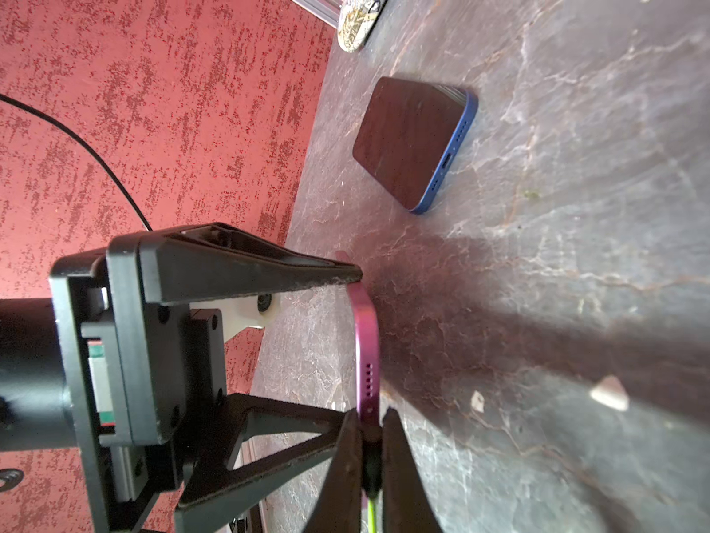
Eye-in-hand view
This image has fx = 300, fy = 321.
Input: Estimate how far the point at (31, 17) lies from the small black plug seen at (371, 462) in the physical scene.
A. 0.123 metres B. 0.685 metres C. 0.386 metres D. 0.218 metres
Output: B
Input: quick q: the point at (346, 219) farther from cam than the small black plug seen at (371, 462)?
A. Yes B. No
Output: A
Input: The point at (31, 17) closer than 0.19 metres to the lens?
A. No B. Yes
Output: A
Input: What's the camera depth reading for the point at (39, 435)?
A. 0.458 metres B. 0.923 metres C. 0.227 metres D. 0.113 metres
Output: D
